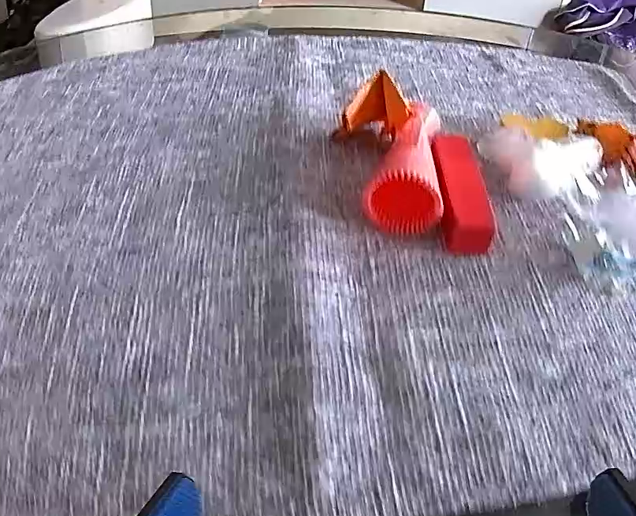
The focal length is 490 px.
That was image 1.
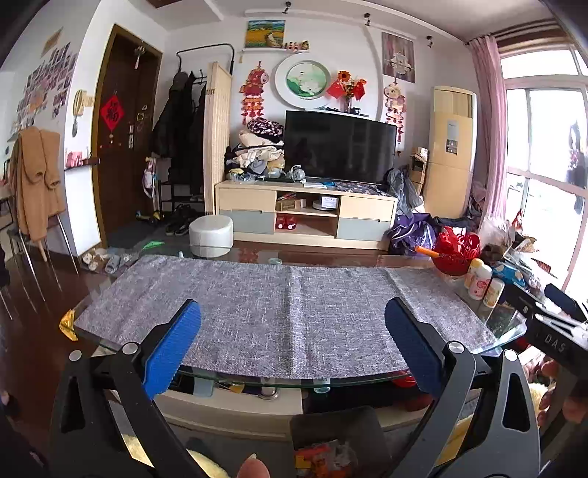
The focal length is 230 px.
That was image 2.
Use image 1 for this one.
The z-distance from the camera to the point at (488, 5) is 136 cm.
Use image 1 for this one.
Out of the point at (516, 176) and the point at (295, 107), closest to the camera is the point at (516, 176).
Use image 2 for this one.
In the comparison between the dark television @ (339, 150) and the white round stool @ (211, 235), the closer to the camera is the white round stool.
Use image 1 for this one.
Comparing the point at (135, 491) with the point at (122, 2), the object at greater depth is the point at (122, 2).
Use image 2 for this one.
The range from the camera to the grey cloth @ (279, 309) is 50 cm.
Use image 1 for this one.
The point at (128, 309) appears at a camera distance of 20 cm.
